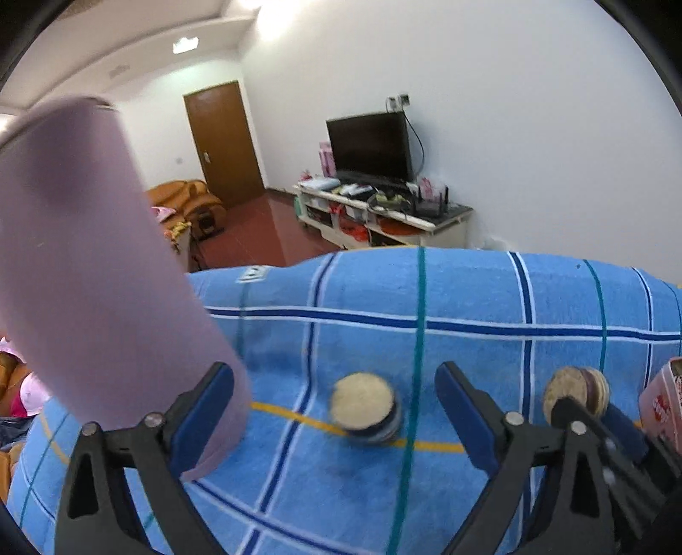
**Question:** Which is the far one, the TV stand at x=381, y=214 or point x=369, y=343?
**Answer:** the TV stand at x=381, y=214

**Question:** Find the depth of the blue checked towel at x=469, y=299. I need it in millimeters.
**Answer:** 164 mm

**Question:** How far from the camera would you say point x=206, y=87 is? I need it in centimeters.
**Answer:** 268.0 cm

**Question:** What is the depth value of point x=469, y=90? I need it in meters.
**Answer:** 0.874 m

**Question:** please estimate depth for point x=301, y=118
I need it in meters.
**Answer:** 2.241 m

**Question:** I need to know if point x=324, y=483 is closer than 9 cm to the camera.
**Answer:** no

